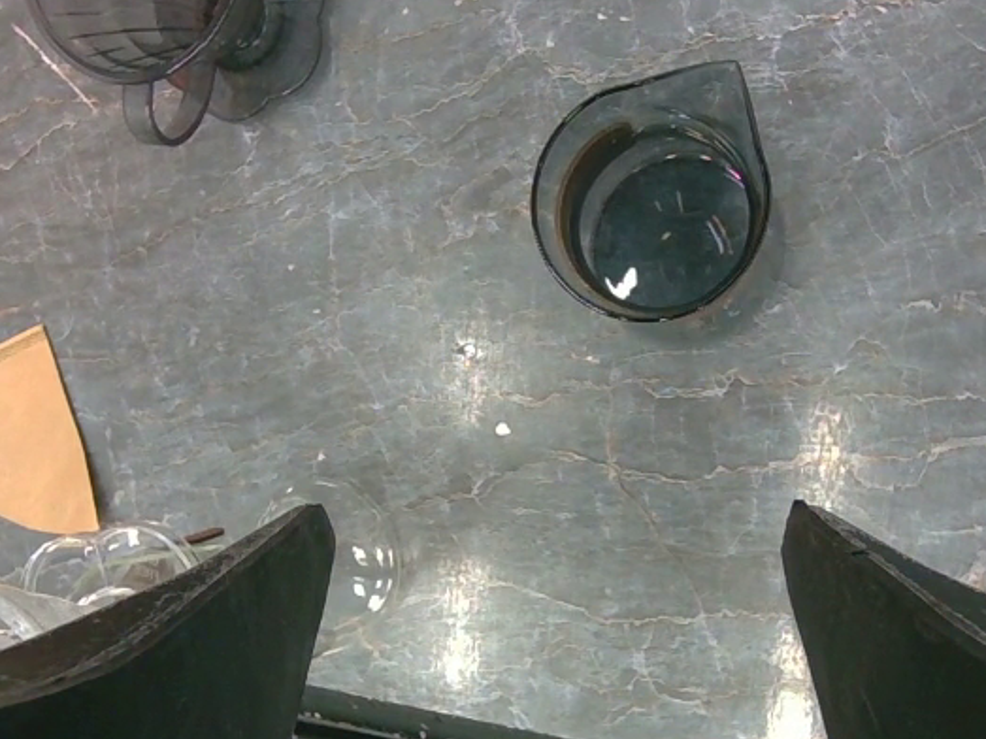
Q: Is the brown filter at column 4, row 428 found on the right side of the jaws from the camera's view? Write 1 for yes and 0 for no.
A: 0
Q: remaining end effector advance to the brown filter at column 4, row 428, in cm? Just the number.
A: 21.2
